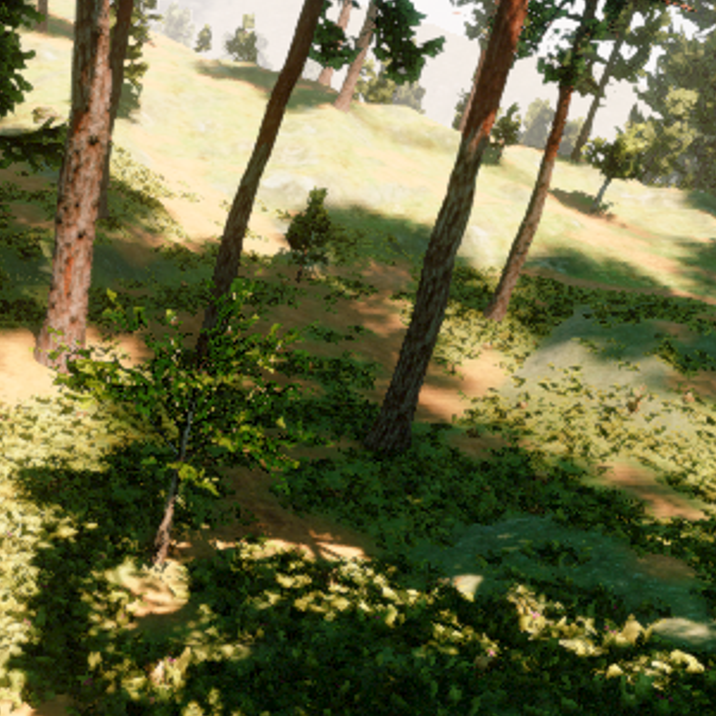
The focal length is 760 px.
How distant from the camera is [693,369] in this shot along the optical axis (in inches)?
1036

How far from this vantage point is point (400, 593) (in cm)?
1342

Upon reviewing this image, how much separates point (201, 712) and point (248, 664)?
4.19ft

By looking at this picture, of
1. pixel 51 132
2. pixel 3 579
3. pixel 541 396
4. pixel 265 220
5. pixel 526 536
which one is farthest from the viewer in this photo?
pixel 265 220

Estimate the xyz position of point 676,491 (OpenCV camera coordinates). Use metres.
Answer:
(7.82, 3.46, 19.63)

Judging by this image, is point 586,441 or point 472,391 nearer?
point 586,441

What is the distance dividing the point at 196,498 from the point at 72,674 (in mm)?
5842

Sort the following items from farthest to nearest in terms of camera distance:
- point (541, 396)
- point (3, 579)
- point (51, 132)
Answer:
point (541, 396)
point (51, 132)
point (3, 579)

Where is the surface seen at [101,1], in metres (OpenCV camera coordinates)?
(-5.40, -7.18, 16.84)

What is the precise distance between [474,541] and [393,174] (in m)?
33.7

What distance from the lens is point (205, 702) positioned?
9929 mm

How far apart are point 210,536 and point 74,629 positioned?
3894 millimetres

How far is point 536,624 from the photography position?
12604 millimetres

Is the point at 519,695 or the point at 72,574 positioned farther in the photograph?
the point at 72,574

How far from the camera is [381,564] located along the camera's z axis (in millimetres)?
14958

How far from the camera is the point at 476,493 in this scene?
18015mm

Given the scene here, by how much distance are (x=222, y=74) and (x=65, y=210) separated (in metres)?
42.7

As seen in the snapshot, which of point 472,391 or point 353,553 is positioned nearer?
point 353,553

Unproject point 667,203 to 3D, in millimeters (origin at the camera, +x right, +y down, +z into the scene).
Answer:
(20737, -9804, 57890)

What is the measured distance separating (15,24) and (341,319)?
14.1 metres

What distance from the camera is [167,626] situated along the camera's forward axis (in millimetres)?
11838

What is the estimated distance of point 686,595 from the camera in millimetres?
12928

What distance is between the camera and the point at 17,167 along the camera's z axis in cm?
3225
